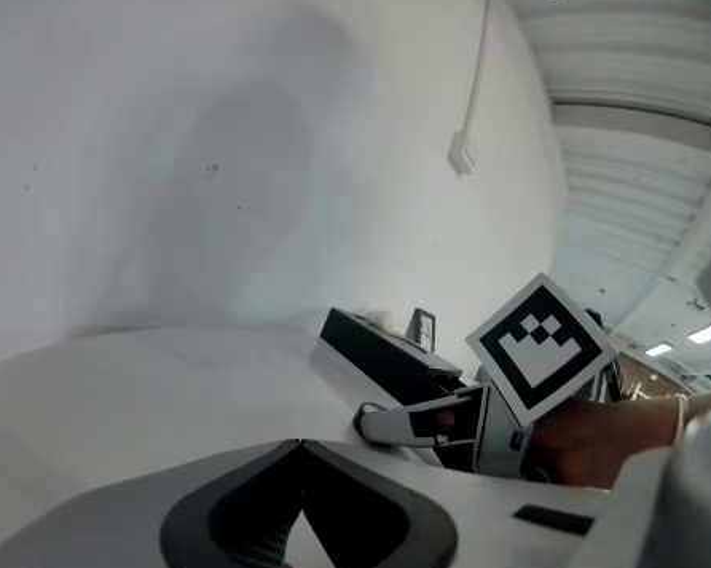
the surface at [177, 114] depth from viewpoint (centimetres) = 23.1
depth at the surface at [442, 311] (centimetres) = 79.0
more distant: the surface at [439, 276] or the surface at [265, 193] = surface at [439, 276]
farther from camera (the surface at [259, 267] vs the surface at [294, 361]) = surface at [259, 267]
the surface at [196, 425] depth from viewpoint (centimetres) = 13.0
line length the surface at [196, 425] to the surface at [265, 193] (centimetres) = 32.2
